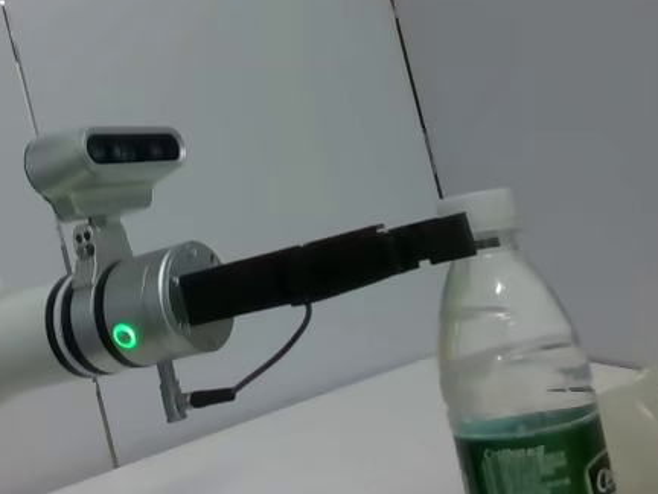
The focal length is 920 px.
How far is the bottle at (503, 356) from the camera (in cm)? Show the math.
Real span ≈ 6.2 cm
Opposite edges: (440, 370), (578, 341)
Span in the image = √((578 - 440)² + (370 - 341)²) = 141 px
Distance from the camera = focal length · real span / span in the image = 920 · 6.2 / 141 = 40.5 cm
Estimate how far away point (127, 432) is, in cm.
88.5
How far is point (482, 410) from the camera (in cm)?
41.3
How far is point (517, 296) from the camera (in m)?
0.415
